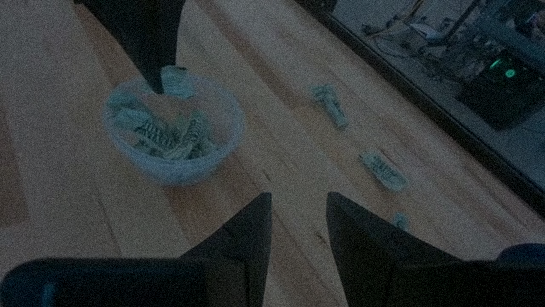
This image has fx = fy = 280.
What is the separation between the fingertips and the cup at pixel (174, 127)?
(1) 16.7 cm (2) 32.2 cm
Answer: (1)
